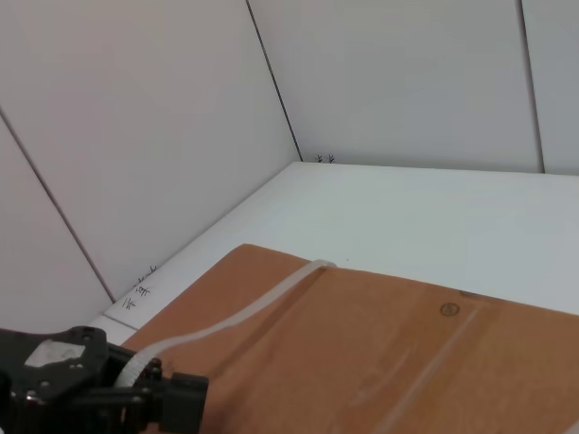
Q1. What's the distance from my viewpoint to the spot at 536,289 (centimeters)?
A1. Close to 52.8 centimeters.

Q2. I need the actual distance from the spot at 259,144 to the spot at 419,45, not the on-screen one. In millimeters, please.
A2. Just about 344 millimeters.

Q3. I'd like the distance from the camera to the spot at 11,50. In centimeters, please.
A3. That's 69.2 centimeters.

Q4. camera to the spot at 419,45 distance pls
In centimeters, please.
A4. Depth: 72.0 centimeters.

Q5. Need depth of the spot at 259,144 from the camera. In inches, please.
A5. About 38.4 inches.

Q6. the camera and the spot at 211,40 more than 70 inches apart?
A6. nope

